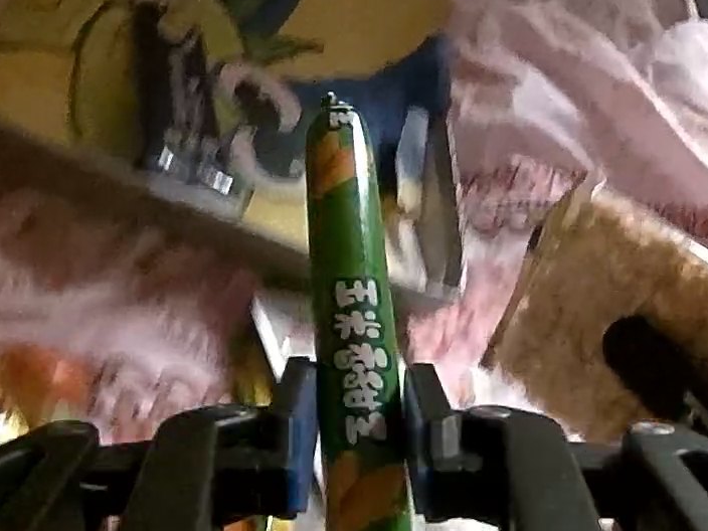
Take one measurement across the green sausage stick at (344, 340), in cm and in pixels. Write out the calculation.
Actual span: about 1.6 cm
Edge pixels: (315, 342), (397, 337)
Apparent span = sqrt((397 - 315)^2 + (342 - 337)^2) = 82 px
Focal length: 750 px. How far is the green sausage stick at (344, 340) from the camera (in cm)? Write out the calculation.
Distance = focal length * actual span / apparent span = 750 * 1.6 / 82 = 14.6 cm
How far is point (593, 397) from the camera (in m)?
0.215
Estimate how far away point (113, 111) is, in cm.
34.6
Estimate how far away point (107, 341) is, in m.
0.293
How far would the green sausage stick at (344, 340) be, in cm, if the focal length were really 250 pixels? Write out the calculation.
Distance = focal length * actual span / apparent span = 250 * 1.6 / 82 = 4.9 cm
